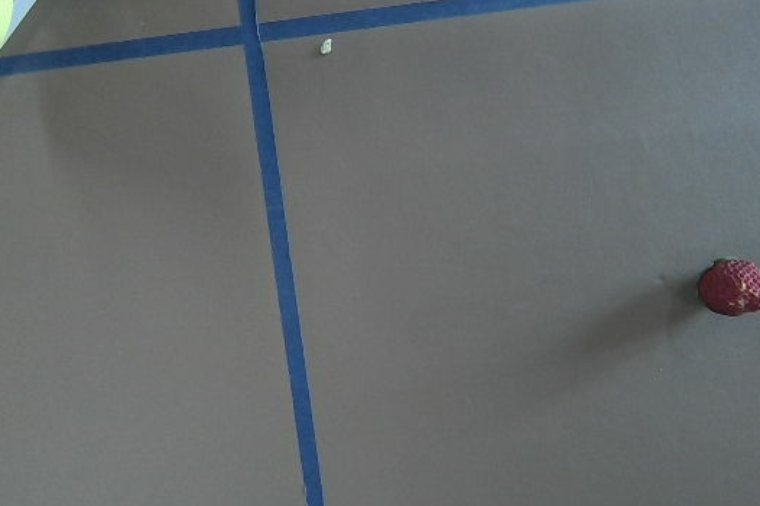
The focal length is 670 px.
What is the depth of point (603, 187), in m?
0.36
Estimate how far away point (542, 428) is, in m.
0.38
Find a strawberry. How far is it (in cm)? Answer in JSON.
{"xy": [730, 288], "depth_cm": 34.2}
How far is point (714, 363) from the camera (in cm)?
37.4
